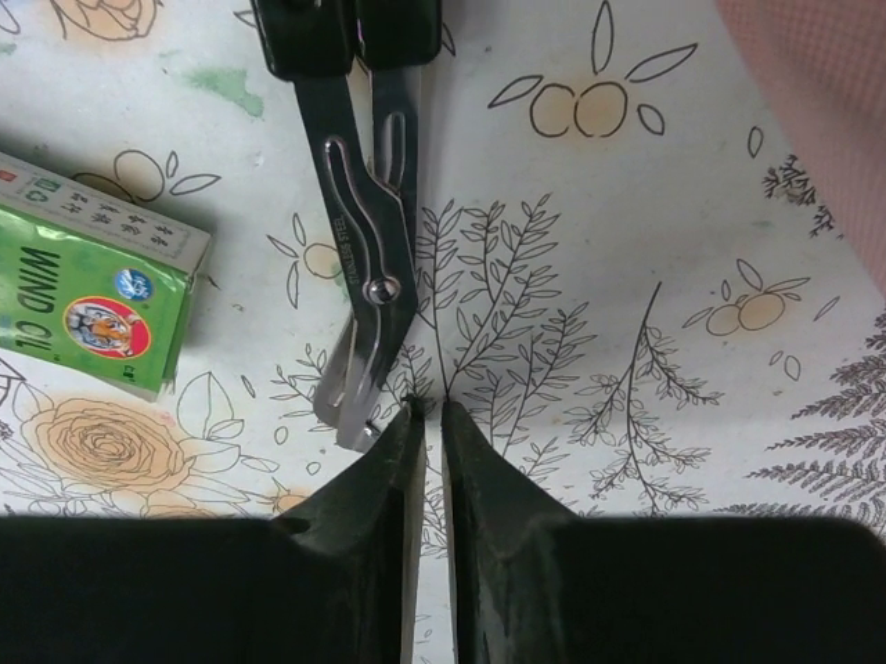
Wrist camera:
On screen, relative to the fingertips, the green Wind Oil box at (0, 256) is higher.
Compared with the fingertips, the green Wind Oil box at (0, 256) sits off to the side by 7.2cm left.
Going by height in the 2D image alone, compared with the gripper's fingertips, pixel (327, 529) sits lower.
